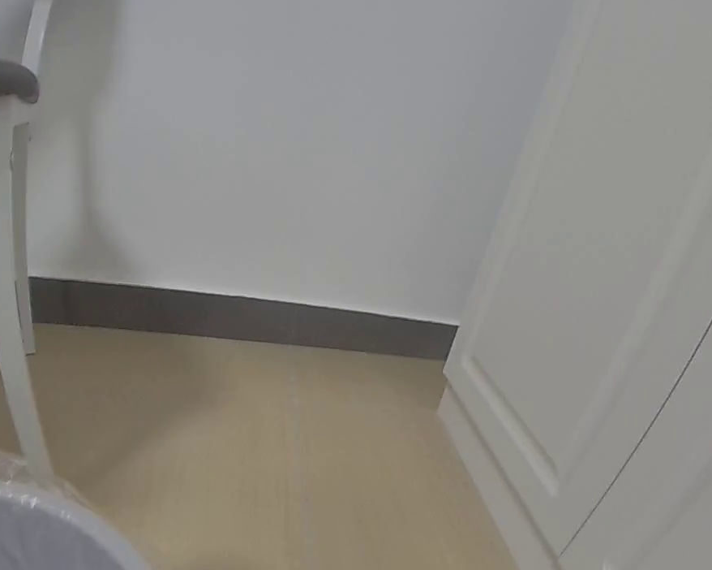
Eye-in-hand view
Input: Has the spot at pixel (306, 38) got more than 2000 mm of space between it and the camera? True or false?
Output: False.
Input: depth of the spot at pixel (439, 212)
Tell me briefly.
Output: 826 mm or so.
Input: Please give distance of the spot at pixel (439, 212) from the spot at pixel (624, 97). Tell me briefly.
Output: Best guess: 451 mm.
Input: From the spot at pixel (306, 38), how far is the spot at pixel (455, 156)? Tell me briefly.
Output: Estimated: 335 mm.
